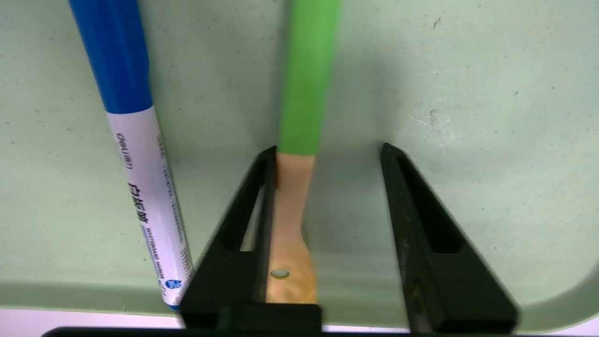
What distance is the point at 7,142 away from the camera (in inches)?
4.87

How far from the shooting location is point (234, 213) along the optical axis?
0.341 feet

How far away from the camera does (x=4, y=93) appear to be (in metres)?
0.114

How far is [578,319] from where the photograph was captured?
0.522ft

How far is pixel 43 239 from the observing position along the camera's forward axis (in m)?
0.148

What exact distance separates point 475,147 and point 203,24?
0.112 m

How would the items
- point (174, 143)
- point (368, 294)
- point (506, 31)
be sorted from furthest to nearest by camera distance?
1. point (368, 294)
2. point (174, 143)
3. point (506, 31)

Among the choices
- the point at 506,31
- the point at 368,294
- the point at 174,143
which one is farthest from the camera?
the point at 368,294

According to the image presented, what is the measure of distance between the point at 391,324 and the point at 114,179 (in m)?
0.158

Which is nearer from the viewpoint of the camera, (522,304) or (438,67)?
(438,67)

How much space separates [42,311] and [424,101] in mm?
230

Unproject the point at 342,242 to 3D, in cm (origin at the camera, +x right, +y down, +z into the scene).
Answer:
(2.0, 3.3, 14.7)

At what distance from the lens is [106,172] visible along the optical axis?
12.9cm

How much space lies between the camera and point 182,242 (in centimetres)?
13.9

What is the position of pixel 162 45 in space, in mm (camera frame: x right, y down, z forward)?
(-49, -44, 105)

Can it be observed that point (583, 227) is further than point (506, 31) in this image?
Yes

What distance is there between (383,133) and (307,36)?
0.157ft

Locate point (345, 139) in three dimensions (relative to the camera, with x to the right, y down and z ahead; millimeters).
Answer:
(17, -13, 121)

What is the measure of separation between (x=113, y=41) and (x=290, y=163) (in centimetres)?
7.3

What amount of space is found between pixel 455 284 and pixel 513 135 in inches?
2.87

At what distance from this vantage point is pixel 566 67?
0.107 metres

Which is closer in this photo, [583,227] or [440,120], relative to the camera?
[440,120]

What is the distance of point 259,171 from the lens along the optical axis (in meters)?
0.123
